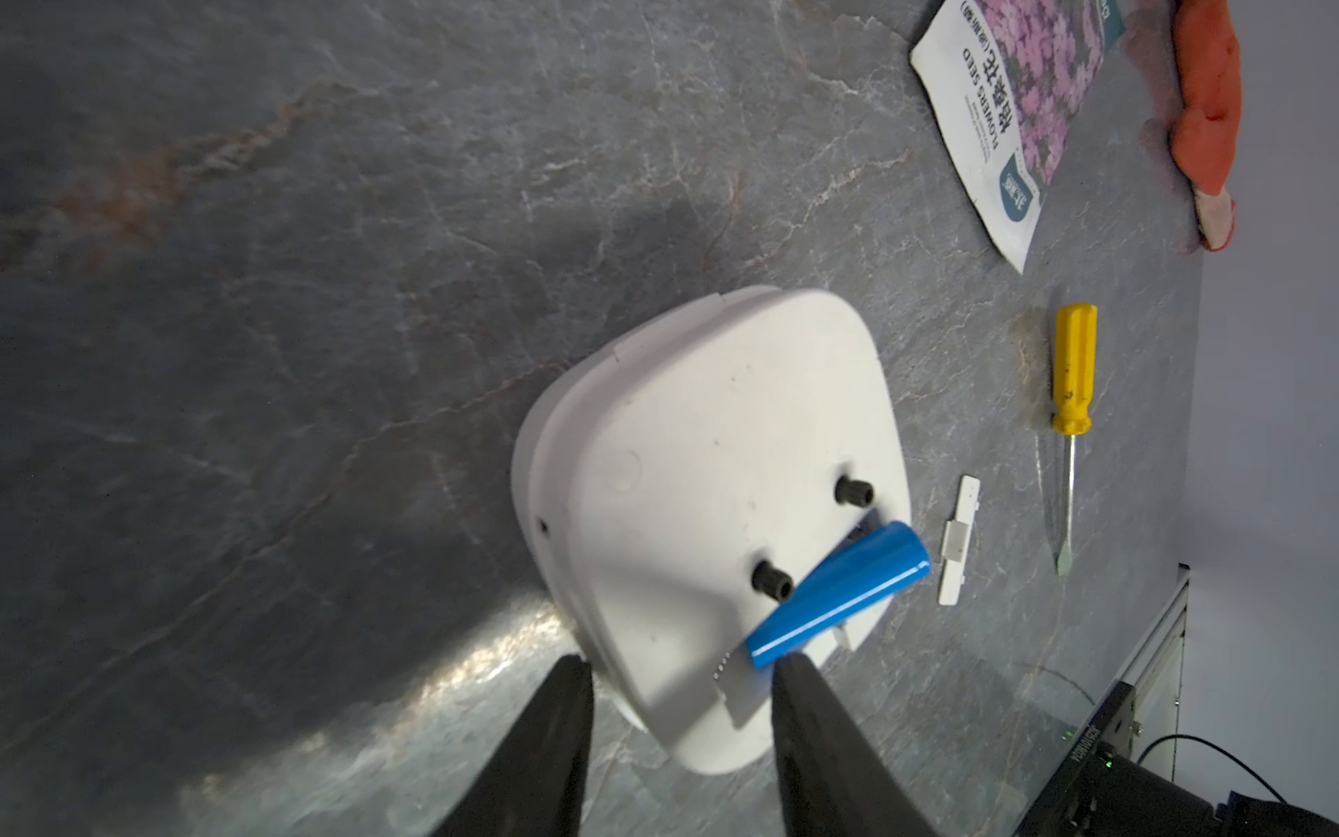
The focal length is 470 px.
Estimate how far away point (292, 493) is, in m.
0.09
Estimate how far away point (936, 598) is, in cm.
21.8
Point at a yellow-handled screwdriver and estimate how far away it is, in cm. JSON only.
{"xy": [1076, 321], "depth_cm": 24.8}
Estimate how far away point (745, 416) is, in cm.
9.3
